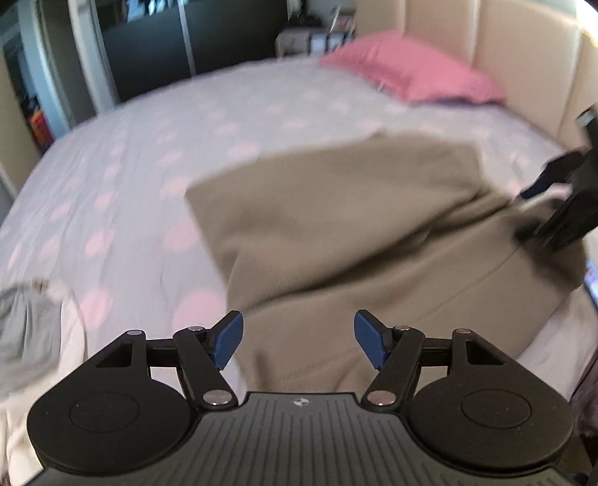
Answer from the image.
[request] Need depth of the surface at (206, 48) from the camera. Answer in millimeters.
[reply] 1696
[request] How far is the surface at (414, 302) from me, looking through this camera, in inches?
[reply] 11.7
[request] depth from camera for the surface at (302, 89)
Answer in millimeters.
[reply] 846
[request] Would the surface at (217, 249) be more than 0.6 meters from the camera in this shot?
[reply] no
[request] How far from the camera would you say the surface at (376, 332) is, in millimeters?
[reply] 106
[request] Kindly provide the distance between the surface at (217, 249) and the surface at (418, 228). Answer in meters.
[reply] 0.239
